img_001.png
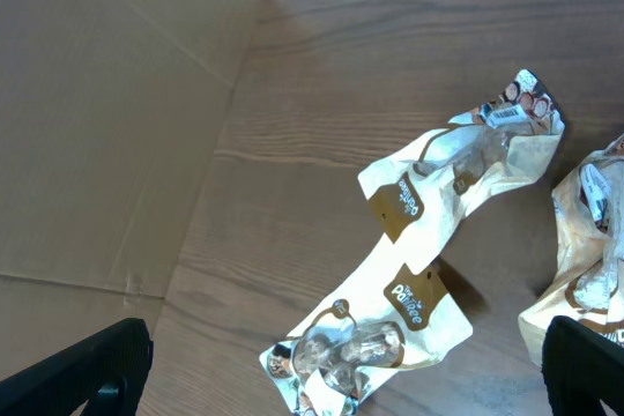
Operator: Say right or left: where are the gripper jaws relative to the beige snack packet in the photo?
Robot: left
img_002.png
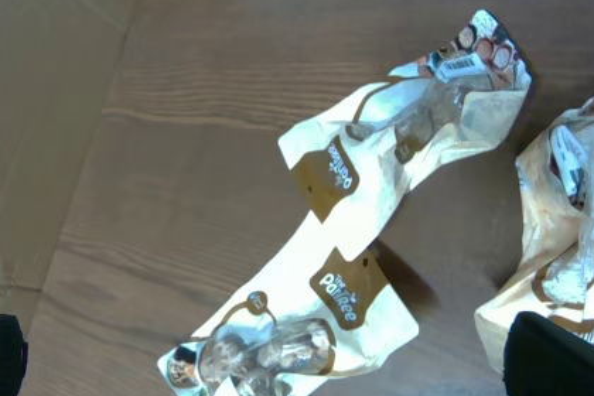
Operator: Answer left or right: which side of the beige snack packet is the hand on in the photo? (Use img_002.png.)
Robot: left
